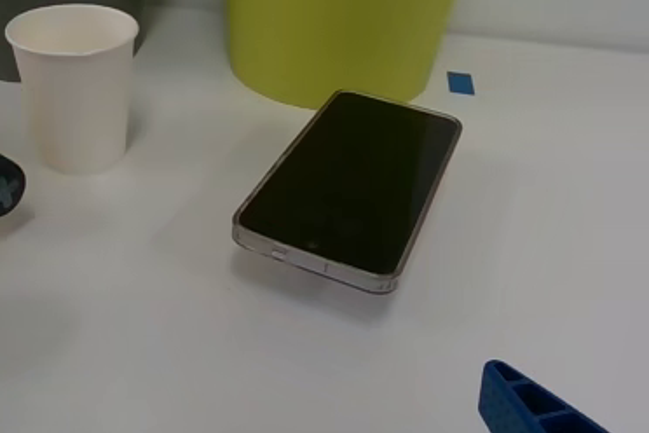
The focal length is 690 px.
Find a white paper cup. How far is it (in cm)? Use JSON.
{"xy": [74, 77], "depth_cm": 36.1}
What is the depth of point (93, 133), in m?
0.39
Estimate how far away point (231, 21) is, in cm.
50.6
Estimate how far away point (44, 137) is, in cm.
39.4
